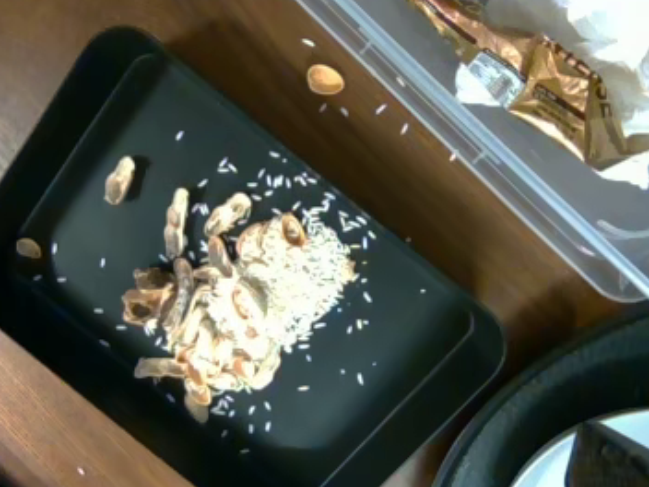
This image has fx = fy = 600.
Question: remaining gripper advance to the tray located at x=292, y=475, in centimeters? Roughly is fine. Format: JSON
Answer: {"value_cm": 21}

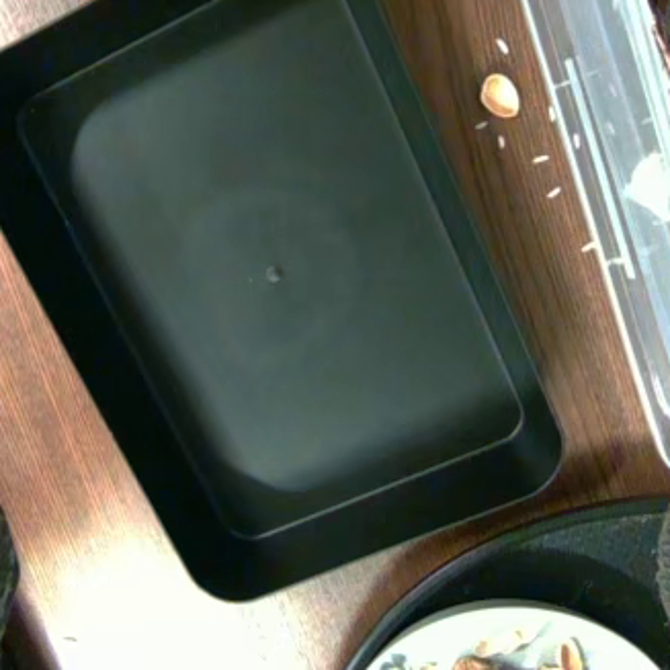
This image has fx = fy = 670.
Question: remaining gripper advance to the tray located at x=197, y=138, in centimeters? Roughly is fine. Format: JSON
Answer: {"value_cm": 25}

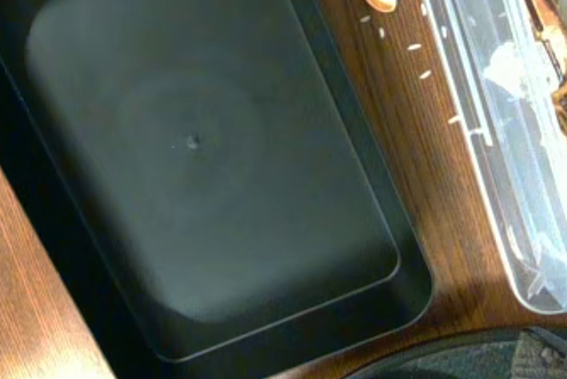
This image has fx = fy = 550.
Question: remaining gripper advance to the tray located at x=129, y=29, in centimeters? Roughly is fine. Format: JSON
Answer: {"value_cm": 25}

